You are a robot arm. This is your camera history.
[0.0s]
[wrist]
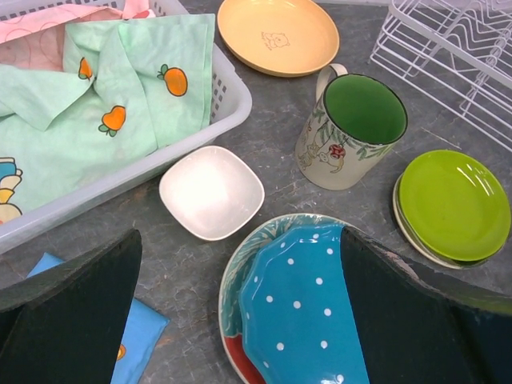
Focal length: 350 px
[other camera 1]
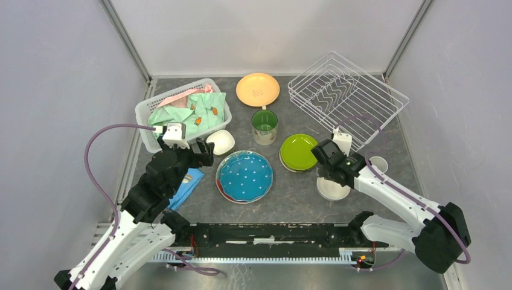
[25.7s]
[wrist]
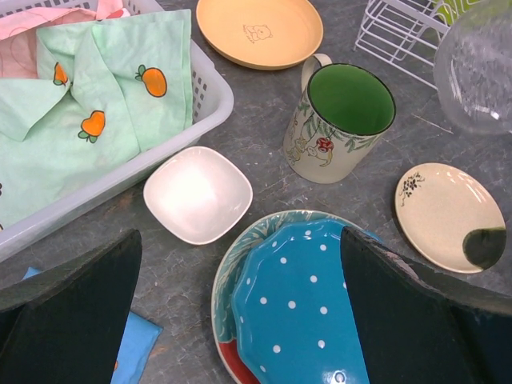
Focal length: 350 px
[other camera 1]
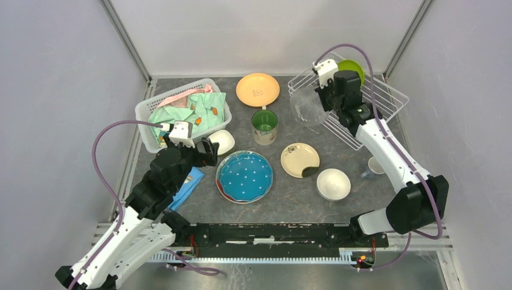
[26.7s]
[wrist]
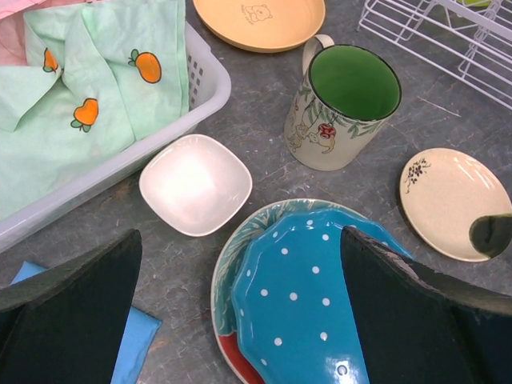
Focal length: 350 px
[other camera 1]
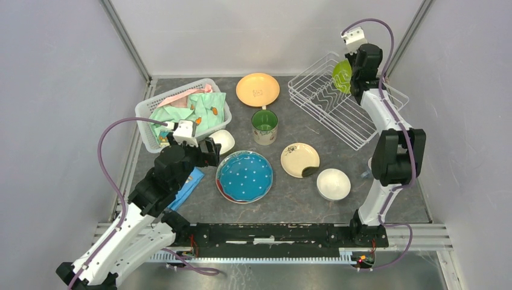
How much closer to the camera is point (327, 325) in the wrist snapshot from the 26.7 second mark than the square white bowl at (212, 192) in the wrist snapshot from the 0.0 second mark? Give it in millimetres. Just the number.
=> 70
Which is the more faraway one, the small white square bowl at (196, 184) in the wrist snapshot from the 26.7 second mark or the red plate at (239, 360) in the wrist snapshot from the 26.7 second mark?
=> small white square bowl
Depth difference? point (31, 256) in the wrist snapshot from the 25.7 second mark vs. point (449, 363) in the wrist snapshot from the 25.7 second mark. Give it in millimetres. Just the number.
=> 279
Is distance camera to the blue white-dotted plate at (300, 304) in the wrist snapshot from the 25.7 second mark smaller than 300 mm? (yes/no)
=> no
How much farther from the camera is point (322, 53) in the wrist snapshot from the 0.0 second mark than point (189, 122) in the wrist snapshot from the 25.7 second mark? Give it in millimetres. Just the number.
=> 165
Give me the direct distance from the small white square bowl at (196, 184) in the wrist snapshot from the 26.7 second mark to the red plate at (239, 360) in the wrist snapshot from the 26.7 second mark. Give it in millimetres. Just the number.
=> 184
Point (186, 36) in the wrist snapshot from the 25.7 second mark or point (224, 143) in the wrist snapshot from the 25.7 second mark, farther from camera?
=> point (224, 143) in the wrist snapshot from the 25.7 second mark
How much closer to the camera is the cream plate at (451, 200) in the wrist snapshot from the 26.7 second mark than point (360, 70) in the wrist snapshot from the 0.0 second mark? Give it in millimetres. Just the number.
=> 133
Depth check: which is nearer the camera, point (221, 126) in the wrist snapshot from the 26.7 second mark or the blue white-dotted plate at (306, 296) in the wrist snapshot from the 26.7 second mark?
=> blue white-dotted plate at (306, 296) in the wrist snapshot from the 26.7 second mark
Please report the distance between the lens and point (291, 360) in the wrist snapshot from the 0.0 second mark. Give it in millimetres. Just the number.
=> 335
